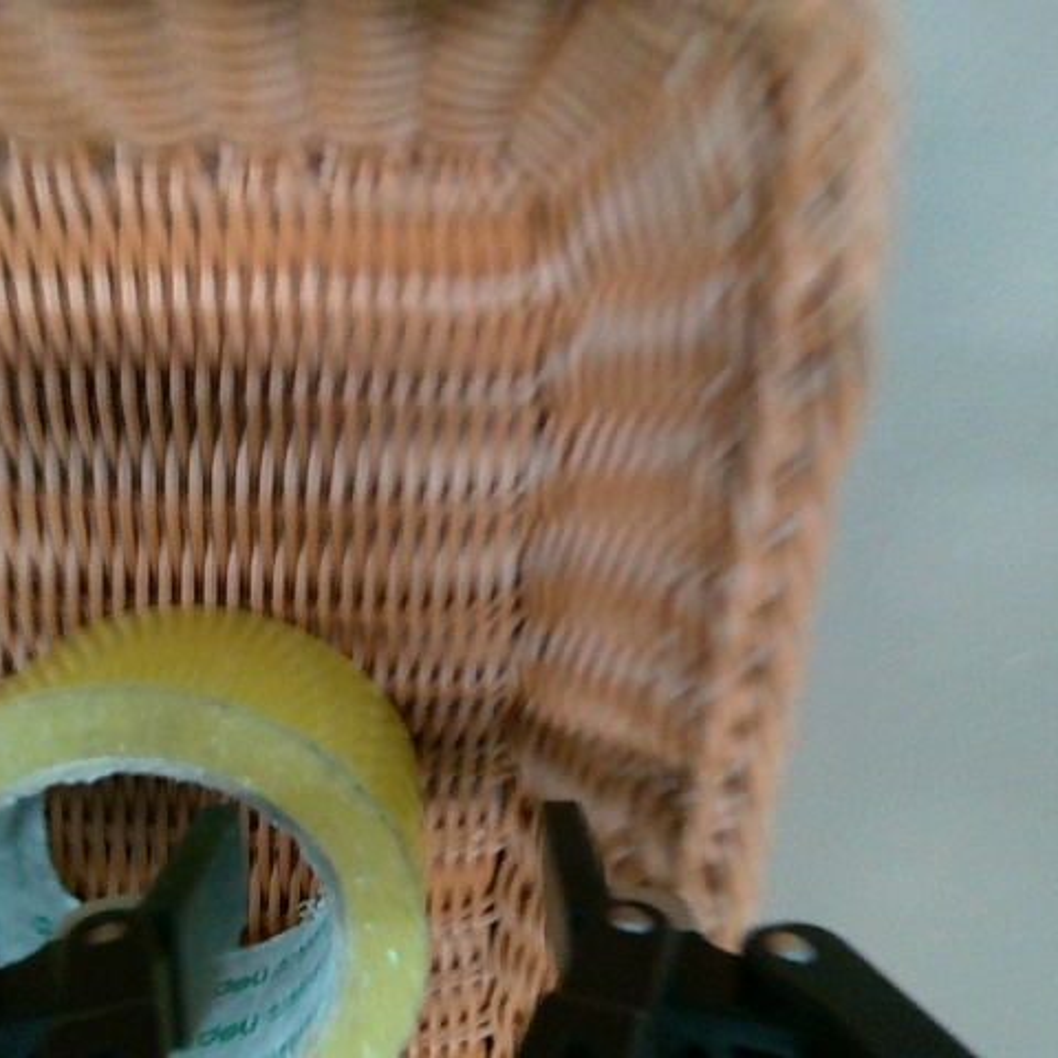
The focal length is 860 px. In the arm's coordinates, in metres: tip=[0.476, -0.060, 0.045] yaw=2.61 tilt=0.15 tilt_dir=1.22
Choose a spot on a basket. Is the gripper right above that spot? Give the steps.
Basket: at (424, 331)
Going straight down, the gripper lands at: (390, 842)
Gap right in the image ≈ 0.009 m
Gap up in the image ≈ 0.095 m
Image right, in the arm's axes = (cos(yaw), sin(yaw)) = (cos(2.61), sin(2.61)) = (-0.862, 0.507)
Image up, in the arm's axes = (-sin(yaw), cos(yaw)) = (-0.507, -0.862)
Move = gap right * image right + gap up * image up = 0.009 * (-0.862, 0.507) + 0.095 * (-0.507, -0.862) = (-0.056, -0.077) m
Target = tip + move = (0.476, -0.060) + (-0.056, -0.077) = (0.420, -0.137) m
Distance to move = sqrt((-0.056)^2 + (-0.077)^2) = 0.095 m
Lined up (within 0.02 m)? 0.095 >= 0.02, so no
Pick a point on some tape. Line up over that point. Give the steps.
Tape: at (223, 699)
Going straight down, the gripper lands at: (390, 842)
Gap right in the image ≈ -0.028 m
Gap up in the image ≈ 0.032 m
Image right, in the arm's axes = (cos(yaw), sin(yaw)) = (cos(2.61), sin(2.61)) = (-0.862, 0.507)
Image up, in the arm's axes = (-sin(yaw), cos(yaw)) = (-0.507, -0.862)
Move = gap right * image right + gap up * image up = -0.028 * (-0.862, 0.507) + 0.032 * (-0.507, -0.862) = (0.008, -0.042) m
Target = tip + move = (0.476, -0.060) + (0.008, -0.042) = (0.484, -0.102) m
Distance to move = sqrt(0.008^2 + (-0.042)^2) = 0.043 m
Lined up before moving (within 0.02 m)? 0.043 >= 0.02, so no
